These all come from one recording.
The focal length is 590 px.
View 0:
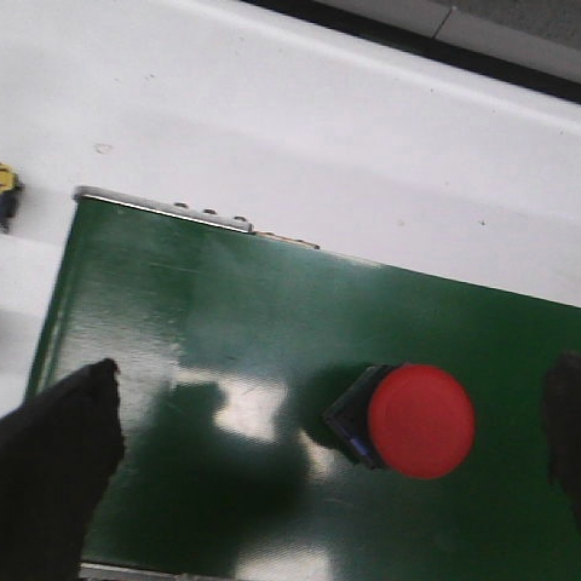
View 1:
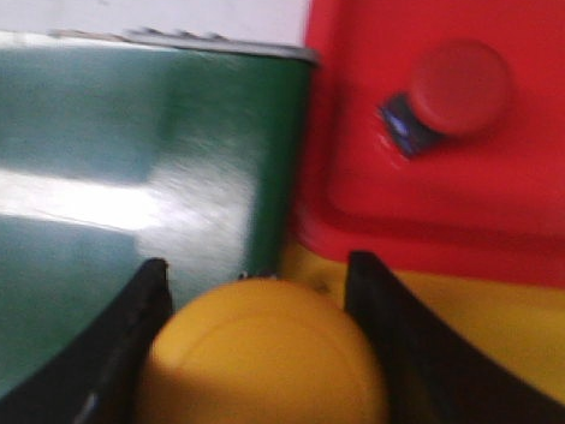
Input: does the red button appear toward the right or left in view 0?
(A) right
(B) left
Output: A
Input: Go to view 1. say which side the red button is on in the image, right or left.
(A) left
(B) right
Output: B
